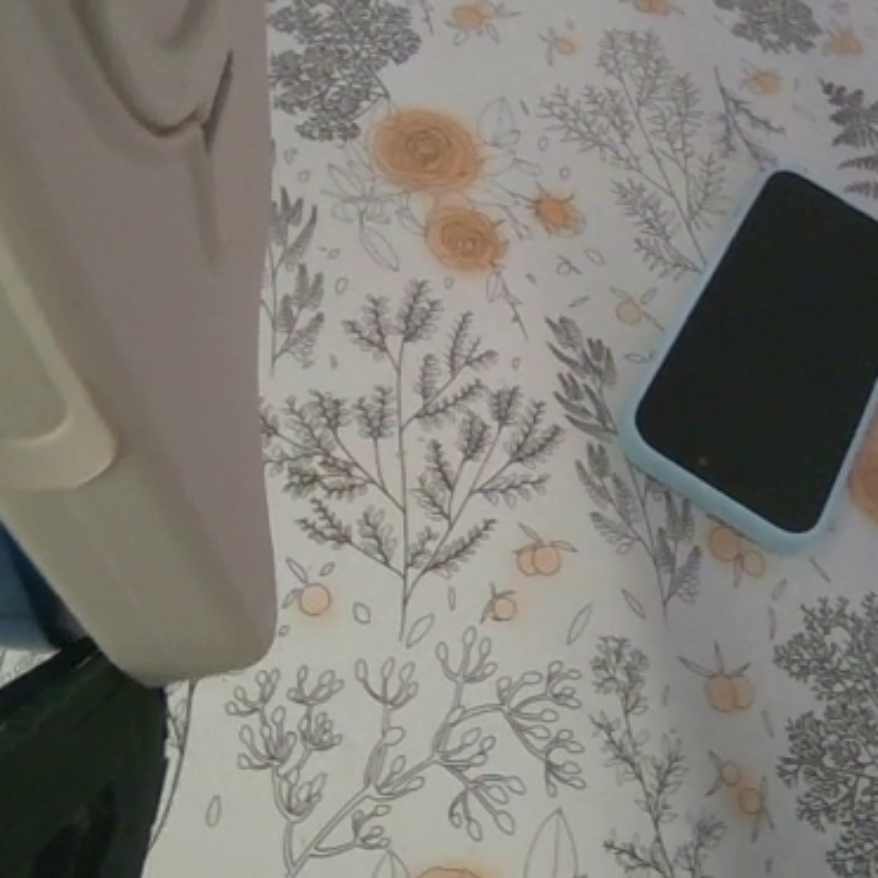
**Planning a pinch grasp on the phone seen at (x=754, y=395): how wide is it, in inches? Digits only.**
2.9

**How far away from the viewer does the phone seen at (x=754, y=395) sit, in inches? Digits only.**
13.7

